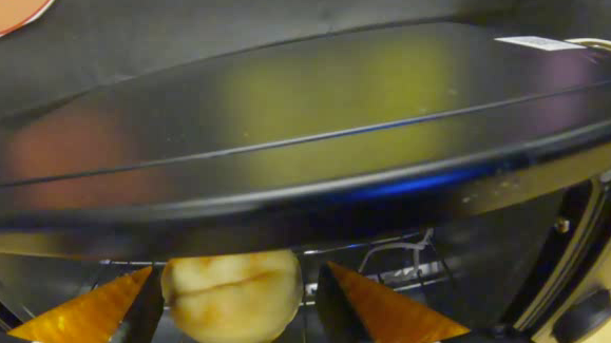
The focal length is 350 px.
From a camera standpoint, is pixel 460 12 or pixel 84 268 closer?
pixel 84 268

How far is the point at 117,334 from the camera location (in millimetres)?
86

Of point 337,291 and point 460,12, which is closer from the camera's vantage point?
point 337,291

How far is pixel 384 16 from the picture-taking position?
1.319 feet

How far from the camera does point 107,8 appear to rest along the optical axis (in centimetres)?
37.5

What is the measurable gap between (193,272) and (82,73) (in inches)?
17.21

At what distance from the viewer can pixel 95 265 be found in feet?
0.671

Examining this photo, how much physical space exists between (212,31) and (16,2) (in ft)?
1.180

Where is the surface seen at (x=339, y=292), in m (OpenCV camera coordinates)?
(0.014, 0.053, 0.124)

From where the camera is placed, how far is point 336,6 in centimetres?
39.7

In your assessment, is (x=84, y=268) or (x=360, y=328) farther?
(x=84, y=268)

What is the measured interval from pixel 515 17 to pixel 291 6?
0.355 meters

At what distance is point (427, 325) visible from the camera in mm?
97

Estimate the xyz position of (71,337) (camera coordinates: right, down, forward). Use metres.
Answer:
(-0.068, 0.061, 0.076)

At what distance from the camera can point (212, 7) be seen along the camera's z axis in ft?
1.278

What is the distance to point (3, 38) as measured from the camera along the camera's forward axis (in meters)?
0.361

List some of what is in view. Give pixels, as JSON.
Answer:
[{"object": "bun", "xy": [234, 298]}, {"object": "oven", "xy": [318, 124]}]

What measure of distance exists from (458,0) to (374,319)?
1.582 feet
